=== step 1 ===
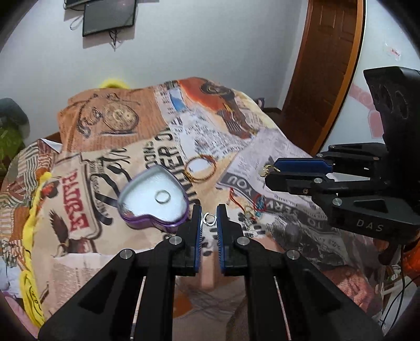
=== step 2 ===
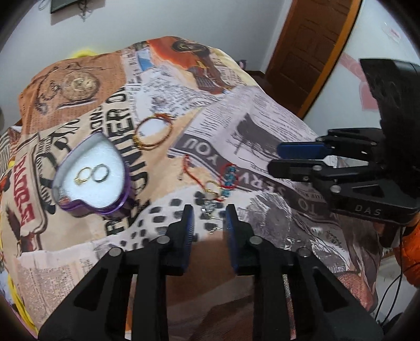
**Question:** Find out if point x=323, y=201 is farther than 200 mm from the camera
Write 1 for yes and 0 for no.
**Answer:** 0

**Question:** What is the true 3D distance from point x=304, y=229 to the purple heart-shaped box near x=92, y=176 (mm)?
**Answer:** 222 mm

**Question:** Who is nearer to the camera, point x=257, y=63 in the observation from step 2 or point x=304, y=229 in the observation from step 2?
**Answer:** point x=304, y=229 in the observation from step 2

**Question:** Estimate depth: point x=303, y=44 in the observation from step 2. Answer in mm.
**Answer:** 1170 mm

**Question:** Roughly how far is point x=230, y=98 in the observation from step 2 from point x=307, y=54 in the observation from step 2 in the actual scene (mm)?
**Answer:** 1796 mm

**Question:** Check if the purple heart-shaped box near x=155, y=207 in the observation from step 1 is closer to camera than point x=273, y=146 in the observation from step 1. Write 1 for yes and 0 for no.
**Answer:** 1

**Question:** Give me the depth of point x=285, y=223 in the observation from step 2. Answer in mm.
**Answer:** 130 mm

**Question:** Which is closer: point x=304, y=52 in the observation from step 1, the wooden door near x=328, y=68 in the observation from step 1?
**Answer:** the wooden door near x=328, y=68 in the observation from step 1

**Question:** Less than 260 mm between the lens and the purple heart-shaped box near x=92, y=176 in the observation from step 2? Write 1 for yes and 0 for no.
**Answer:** 1

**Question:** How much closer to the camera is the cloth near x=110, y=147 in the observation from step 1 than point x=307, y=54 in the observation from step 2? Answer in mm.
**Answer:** 819 mm

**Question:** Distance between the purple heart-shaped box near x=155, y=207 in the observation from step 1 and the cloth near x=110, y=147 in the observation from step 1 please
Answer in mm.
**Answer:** 296 mm

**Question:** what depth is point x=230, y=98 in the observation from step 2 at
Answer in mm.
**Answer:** 280 mm

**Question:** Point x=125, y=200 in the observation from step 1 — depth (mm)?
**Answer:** 207 mm

